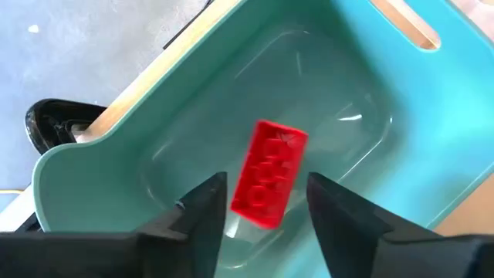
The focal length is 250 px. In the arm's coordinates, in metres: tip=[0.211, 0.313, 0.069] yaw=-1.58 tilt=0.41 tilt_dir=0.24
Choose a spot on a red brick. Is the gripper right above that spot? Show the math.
Red brick: at (268, 174)
Spot straight below the gripper: (272, 178)
Offset right in the picture ~ -0.002 m
Offset up in the picture ~ 0.002 m
Picture right, in the arm's axes = (cos(yaw), sin(yaw)) = (cos(-1.58), sin(-1.58)) = (-0.009, -1.000)
Picture up, in the arm's axes = (-sin(yaw), cos(yaw)) = (1.000, -0.009)
Move = offset right * picture right + offset up * picture up = -0.002 * (-0.009, -1.000) + 0.002 * (1.000, -0.009) = (0.002, 0.002) m
New position = tip + move = (0.211, 0.313) + (0.002, 0.002) = (0.213, 0.315) m
Length of the move = sqrt(0.002**2 + 0.002**2) = 0.003 m
Lined up (within 0.02 m)? 0.003 < 0.02, so yes
